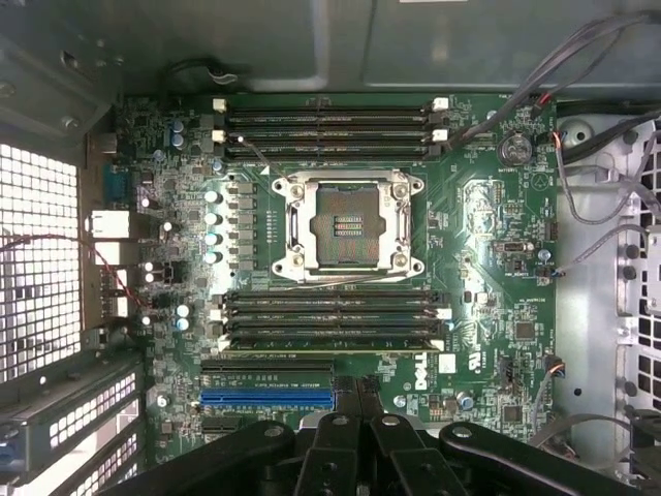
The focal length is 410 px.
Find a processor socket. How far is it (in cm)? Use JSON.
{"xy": [347, 216], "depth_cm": 28.0}
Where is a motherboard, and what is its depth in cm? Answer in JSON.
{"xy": [324, 243], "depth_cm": 28.0}
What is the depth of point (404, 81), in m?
0.27
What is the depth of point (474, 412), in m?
0.28
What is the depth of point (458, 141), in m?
0.27
